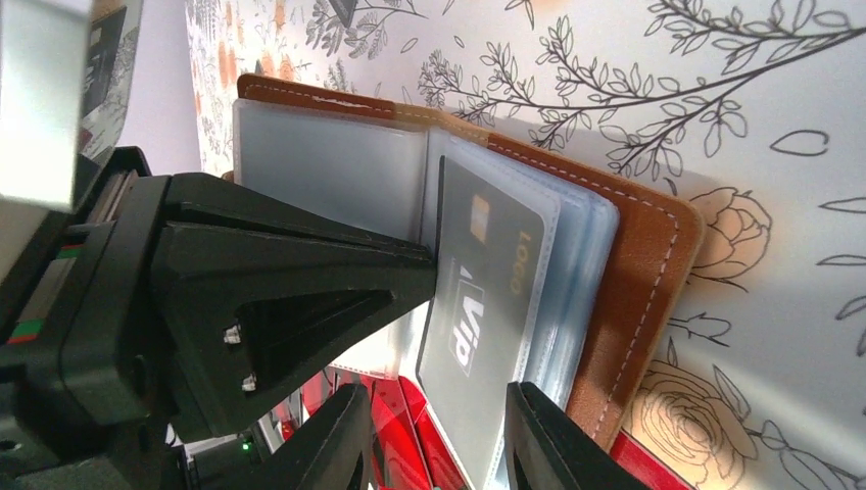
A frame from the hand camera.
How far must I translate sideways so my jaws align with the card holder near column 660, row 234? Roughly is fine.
That's 4 centimeters right.
